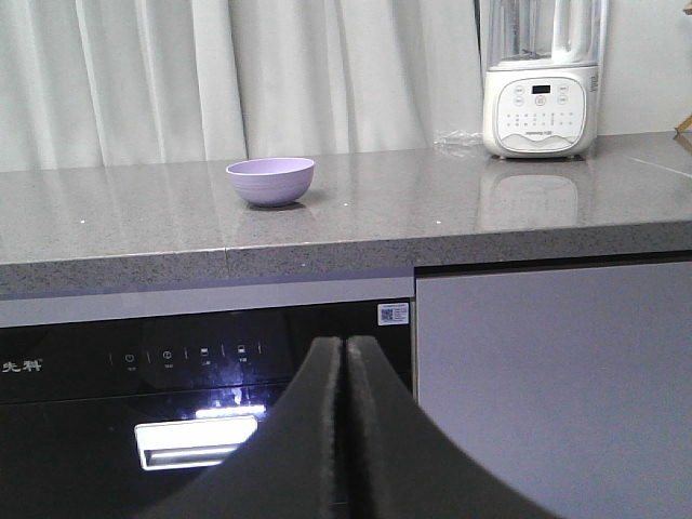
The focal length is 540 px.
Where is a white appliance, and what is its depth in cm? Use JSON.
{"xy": [544, 51], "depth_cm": 102.0}
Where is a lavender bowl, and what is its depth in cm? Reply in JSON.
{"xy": [270, 183], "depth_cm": 75.7}
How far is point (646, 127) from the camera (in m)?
1.252
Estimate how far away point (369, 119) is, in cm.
124.1
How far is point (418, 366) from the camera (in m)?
0.718
